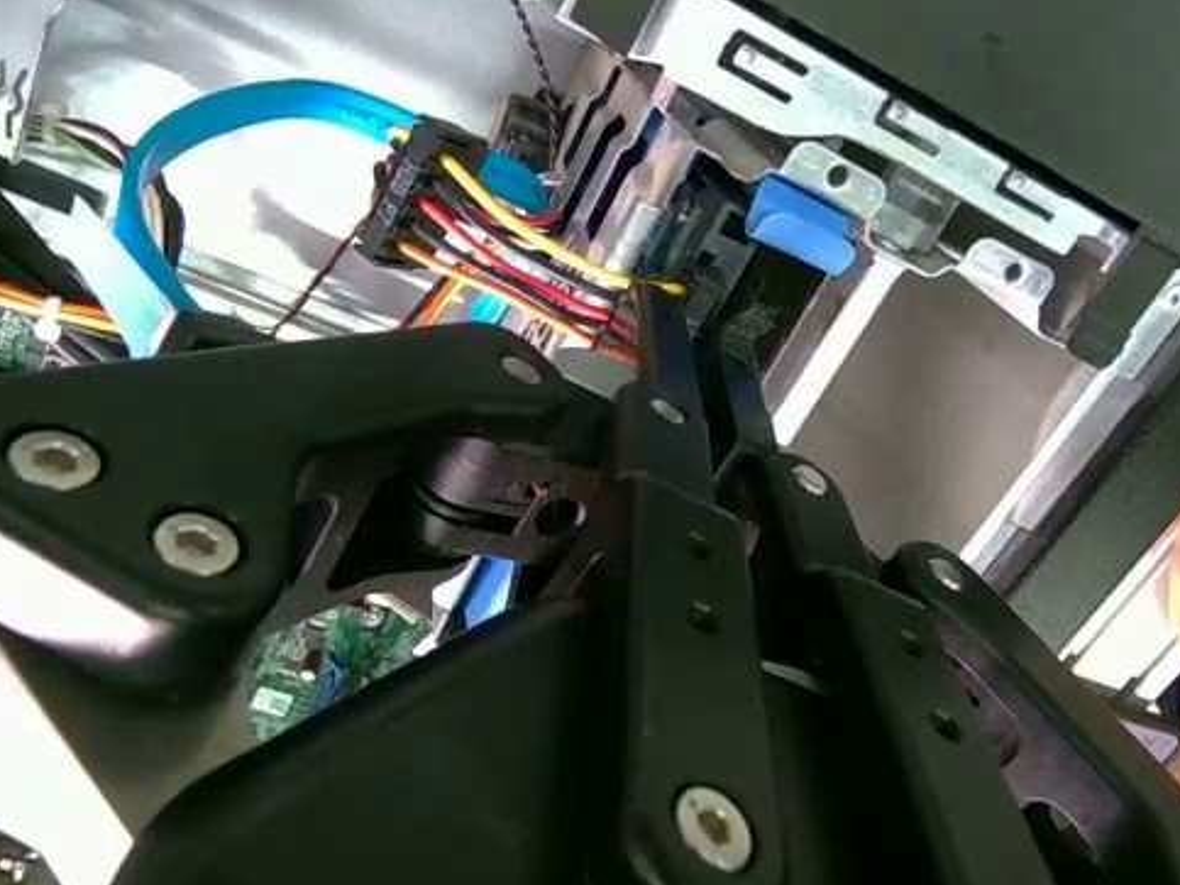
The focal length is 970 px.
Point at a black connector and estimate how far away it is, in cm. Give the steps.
Location: (416, 167)
Edge pixels: (371, 257), (460, 128)
Size in pixels = sqrt((460 - 371)^2 + (257 - 128)^2) = 157 px
Real size ≈ 2.4 cm
Distance from the camera = focal length * real size / size in pixels = 970 * 2.4 / 157 = 14.8 cm
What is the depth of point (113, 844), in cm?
6.2
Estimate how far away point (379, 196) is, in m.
0.150
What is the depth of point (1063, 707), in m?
0.099
